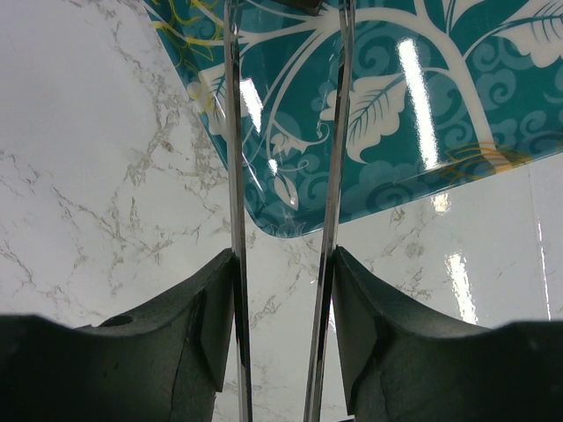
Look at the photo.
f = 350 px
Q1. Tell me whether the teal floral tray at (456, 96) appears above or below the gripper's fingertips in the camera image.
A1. above

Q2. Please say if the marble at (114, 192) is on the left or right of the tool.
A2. left

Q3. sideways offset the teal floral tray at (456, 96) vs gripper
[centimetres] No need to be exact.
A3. 10 cm to the right

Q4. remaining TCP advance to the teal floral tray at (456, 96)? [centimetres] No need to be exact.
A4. 9 cm

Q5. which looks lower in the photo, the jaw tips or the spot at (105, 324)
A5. the spot at (105, 324)

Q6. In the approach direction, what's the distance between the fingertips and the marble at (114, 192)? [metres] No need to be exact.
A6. 0.07 m

